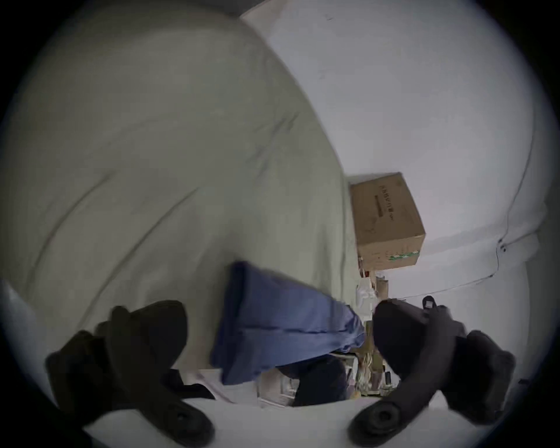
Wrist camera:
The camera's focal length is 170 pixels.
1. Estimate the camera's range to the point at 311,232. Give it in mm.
372 mm.
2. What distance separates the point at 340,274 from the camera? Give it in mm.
538 mm.
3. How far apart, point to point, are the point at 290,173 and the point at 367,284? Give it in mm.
1040 mm.
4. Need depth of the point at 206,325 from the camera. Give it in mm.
123 mm.
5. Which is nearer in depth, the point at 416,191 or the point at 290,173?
The point at 290,173.
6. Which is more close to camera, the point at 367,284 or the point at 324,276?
The point at 324,276.
